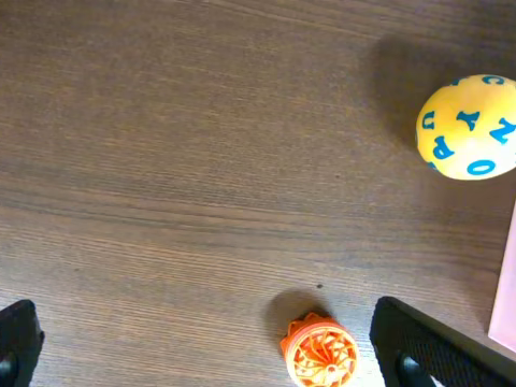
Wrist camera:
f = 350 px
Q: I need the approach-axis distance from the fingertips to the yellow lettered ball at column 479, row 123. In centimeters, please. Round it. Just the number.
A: 13
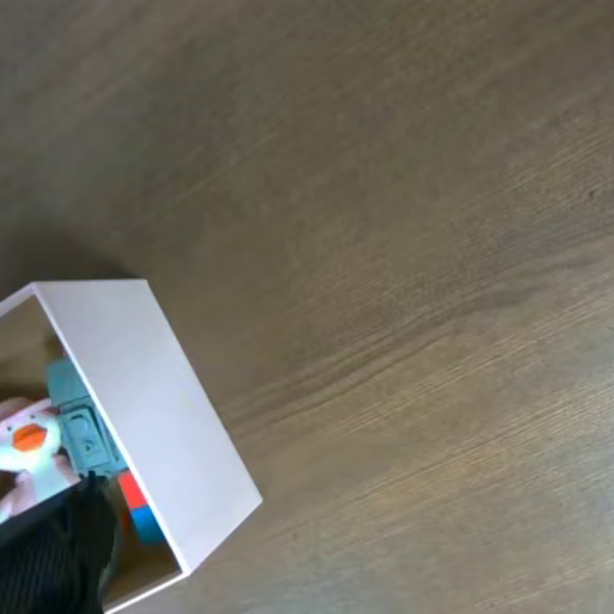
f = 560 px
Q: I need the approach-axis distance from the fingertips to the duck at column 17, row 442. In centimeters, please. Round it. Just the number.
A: 23
